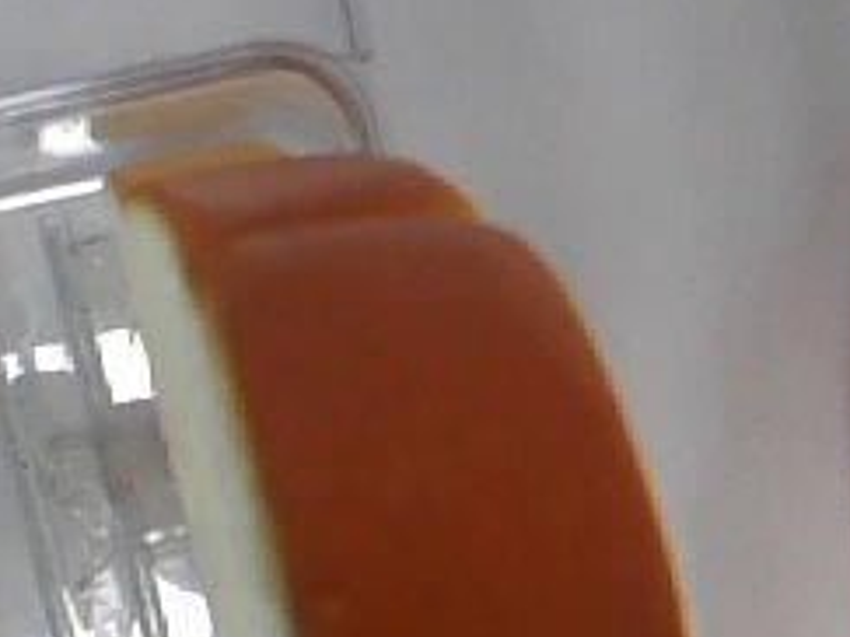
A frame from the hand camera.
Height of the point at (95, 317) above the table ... 0 millimetres
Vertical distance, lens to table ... 212 millimetres
